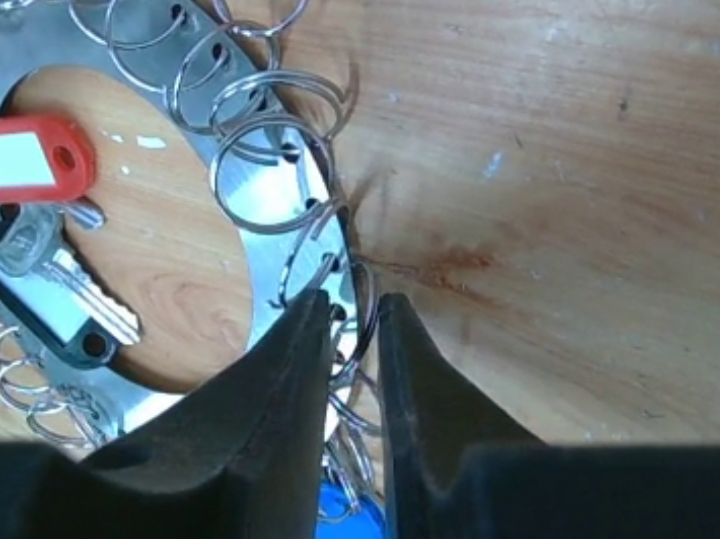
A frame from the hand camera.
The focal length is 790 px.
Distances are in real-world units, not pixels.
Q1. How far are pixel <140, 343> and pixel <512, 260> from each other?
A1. Roughly 5 inches

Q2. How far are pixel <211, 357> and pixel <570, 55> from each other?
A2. Roughly 5 inches

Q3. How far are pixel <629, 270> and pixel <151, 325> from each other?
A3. Roughly 5 inches

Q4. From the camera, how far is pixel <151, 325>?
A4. Roughly 8 inches

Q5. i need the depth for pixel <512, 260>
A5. Roughly 5 inches

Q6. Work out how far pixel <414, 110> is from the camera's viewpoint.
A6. Roughly 5 inches

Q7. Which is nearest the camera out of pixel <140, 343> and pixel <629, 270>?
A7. Pixel <629, 270>

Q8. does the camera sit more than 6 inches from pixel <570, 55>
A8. No

